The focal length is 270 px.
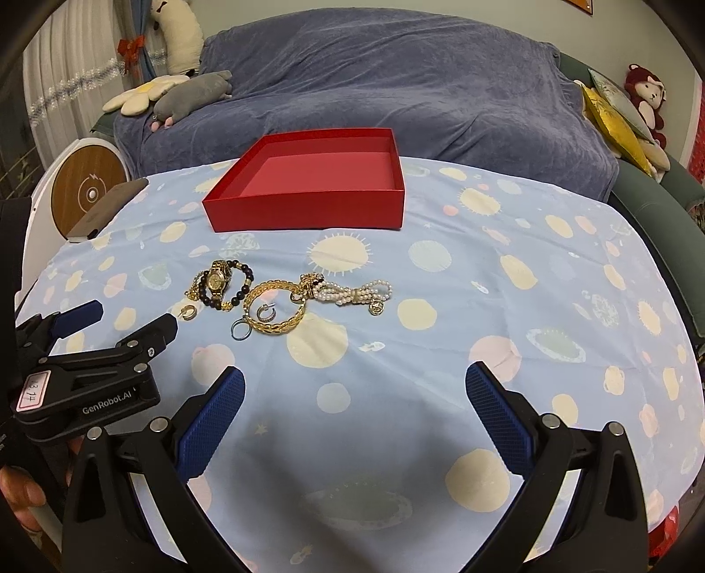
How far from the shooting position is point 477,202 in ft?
1.120

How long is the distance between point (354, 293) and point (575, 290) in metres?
0.259

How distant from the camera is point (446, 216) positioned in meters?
0.319

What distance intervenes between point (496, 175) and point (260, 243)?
410 mm

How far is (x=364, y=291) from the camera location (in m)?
0.234

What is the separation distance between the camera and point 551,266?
262 mm

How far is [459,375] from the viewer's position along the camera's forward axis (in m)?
0.189

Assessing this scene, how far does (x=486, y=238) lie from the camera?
29.0cm

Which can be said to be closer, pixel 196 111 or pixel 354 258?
pixel 354 258

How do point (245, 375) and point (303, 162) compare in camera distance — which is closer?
point (245, 375)

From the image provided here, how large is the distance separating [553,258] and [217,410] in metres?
0.364

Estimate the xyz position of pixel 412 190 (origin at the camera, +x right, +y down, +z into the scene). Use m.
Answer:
(0.084, -0.136, 0.360)

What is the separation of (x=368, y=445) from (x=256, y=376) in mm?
98

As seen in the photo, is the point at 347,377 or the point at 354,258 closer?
the point at 347,377

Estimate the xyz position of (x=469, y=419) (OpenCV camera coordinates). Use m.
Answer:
(0.083, 0.095, 0.165)

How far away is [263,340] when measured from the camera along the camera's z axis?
215mm

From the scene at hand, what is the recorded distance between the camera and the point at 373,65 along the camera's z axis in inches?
35.11

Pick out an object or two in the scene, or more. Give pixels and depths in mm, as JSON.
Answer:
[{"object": "blue-grey throw", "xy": [396, 87], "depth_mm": 884}]
